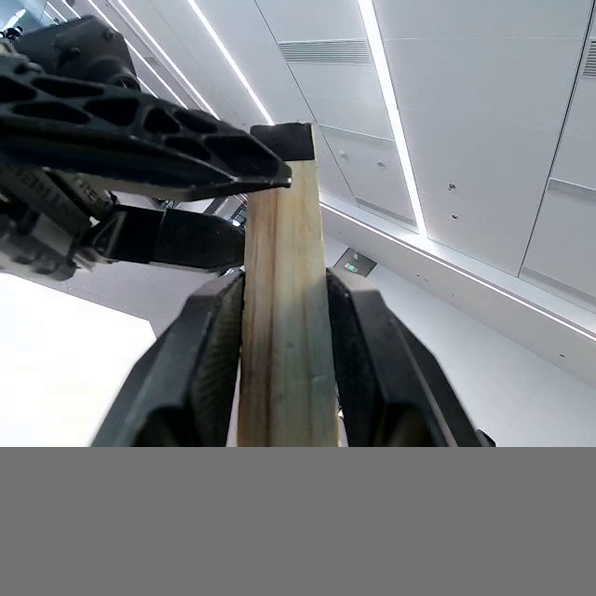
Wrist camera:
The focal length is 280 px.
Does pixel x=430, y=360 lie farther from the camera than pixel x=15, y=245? no
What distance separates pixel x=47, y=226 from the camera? approximately 0.104 meters
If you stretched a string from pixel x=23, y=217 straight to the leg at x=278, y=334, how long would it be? approximately 0.092 meters
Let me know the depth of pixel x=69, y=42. approximately 0.108 meters
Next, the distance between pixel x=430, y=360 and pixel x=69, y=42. approximately 0.163 meters
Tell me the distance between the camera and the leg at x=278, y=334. approximately 0.086 meters
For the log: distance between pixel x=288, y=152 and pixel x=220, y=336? approximately 0.078 meters
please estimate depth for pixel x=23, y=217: approximately 0.092 meters
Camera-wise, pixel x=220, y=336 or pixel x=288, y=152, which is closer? pixel x=220, y=336
